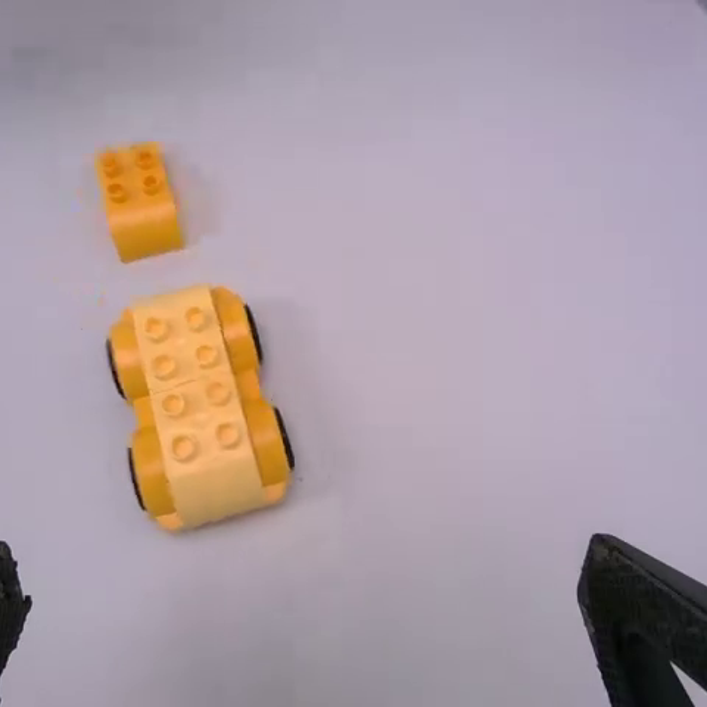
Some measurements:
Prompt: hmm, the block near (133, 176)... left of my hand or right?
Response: Left, no doubt.

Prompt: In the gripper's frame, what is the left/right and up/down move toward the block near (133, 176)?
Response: Move 7.8 cm left and 3.3 cm up.

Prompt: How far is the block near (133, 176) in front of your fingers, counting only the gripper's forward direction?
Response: 20.9 cm in the pointing direction.

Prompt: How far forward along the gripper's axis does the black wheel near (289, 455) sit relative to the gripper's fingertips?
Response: 11.2 cm forward.

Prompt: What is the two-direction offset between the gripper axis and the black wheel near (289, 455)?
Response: You'd move 0.4 cm left and 5.6 cm down.

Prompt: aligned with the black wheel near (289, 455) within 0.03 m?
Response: nope

